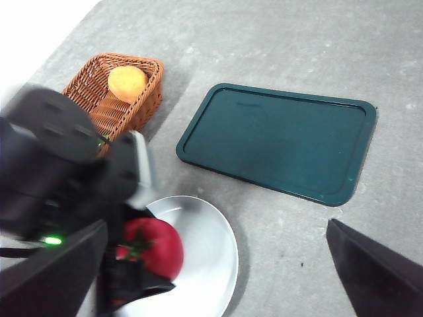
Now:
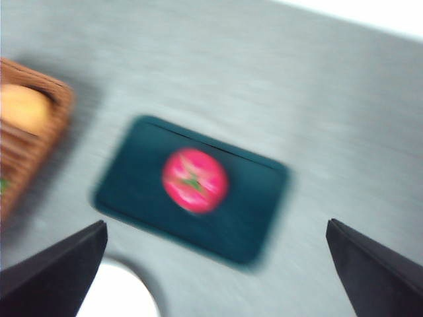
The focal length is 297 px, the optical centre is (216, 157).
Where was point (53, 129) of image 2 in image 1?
[149, 90]
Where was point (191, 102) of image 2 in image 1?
[263, 69]
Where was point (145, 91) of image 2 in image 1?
[222, 68]
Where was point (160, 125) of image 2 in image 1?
[236, 89]
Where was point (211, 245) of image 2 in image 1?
[290, 180]
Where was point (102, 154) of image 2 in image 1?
[187, 119]
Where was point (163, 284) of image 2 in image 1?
[242, 220]
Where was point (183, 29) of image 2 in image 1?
[254, 21]
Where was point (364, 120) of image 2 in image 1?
out of view
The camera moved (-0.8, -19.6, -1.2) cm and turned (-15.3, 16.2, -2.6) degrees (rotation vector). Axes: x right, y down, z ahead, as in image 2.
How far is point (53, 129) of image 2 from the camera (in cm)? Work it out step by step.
In image 1: (149, 90)
Lens distortion: small
Corrected for the turn = (149, 90) rotated by (15.3, -16.2, 2.6) degrees = (43, -22)
Parallax in y = -22 - 129 = -151 px
Pixels from centre = -22 - 157 = -179 px
Depth = (focal length * move down - pixels from centre * move ahead) / parallax = (297 * (-19.6) - (-179) * (-1.2)) / (-151) = (-5821.2 - 214.8) / (-151) = -6036 / (-151) = 40.0 cm
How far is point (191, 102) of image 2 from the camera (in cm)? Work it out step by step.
In image 1: (263, 69)
Lens distortion: small
Corrected for the turn = (263, 69) rotated by (15.3, -16.2, 2.6) degrees = (185, -26)
Parallax in y = -26 - 102 = -128 px
Pixels from centre = -26 - 157 = -183 px
Depth = (focal length * move down - pixels from centre * move ahead) / parallax = (297 * (-19.6) - (-183) * (-1.2)) / (-128) = (-5821.2 - 219.6) / (-128) = -6040.8 / (-128) = 47.2 cm
